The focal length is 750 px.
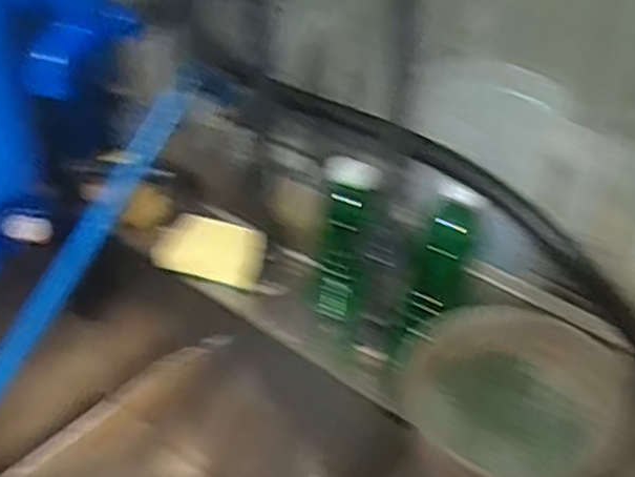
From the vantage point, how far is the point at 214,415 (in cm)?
136.6

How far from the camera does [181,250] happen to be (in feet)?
2.790

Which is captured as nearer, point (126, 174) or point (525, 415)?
point (525, 415)

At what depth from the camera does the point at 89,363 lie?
1177mm

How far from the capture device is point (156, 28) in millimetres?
1061

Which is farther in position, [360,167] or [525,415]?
[360,167]

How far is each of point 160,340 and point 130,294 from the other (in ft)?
0.440

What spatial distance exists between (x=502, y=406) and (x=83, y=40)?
0.713 m

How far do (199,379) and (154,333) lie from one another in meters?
0.157

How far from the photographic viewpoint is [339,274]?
0.793 metres

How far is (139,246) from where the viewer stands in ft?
3.170

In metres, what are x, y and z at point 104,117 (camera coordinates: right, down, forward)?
(-0.291, -0.166, 1.032)

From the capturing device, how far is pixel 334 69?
3.030ft

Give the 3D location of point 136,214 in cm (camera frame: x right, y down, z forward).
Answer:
(-22.4, -2.9, 93.7)

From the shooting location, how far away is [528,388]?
2.116 ft

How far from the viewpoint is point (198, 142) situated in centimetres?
93.2

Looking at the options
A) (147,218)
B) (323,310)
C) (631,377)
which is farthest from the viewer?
(147,218)

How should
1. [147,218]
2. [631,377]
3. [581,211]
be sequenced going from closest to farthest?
[631,377] → [581,211] → [147,218]

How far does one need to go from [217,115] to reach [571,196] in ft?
1.438

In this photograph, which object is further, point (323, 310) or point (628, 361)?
point (323, 310)

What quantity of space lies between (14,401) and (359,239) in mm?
605

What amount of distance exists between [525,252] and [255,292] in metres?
0.317

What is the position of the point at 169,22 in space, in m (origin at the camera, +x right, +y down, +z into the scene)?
(-0.205, -0.299, 1.044)
